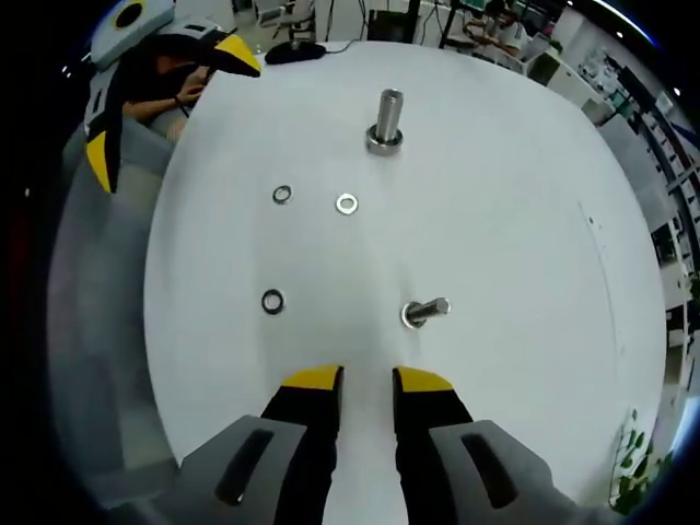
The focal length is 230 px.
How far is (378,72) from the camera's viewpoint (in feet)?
0.863

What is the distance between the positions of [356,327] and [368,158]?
0.154m

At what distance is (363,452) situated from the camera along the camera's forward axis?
0.440 feet

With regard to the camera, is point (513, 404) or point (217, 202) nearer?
point (513, 404)

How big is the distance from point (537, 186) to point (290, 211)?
292mm

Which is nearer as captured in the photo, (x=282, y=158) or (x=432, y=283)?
(x=432, y=283)

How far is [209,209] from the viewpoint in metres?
0.182

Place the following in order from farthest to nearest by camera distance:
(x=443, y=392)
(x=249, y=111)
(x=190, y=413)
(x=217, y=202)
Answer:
(x=249, y=111) > (x=217, y=202) > (x=190, y=413) > (x=443, y=392)

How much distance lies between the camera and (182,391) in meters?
0.135

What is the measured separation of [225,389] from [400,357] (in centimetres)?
13.8

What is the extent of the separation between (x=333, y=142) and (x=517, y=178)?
0.218 metres

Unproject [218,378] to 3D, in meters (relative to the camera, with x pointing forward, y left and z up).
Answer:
(0.143, 0.110, -0.088)

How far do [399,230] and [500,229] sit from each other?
10.4 cm

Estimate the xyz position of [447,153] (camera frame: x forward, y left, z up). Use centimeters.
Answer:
(21.5, -9.6, 12.2)

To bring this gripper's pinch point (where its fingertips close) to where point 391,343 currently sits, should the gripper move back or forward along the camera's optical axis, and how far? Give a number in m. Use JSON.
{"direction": "forward", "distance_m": 0.034}

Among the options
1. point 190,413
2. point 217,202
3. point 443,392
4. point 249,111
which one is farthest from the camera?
point 249,111

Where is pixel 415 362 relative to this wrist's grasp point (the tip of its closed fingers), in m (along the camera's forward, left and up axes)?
(0.031, -0.037, -0.008)

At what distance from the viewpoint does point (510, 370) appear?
15.6cm

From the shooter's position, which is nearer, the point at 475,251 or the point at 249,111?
the point at 475,251

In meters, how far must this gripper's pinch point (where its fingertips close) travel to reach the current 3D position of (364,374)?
0.031

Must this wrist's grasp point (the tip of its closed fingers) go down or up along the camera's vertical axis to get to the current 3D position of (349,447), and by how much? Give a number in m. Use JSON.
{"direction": "down", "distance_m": 0.073}

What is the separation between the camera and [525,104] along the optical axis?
29.2cm

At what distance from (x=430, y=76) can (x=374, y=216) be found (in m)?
0.306

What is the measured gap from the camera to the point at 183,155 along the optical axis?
0.666ft

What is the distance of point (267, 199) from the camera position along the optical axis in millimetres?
187

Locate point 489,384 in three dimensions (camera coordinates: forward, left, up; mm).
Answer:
(152, -108, -97)

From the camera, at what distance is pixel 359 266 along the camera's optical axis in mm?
175
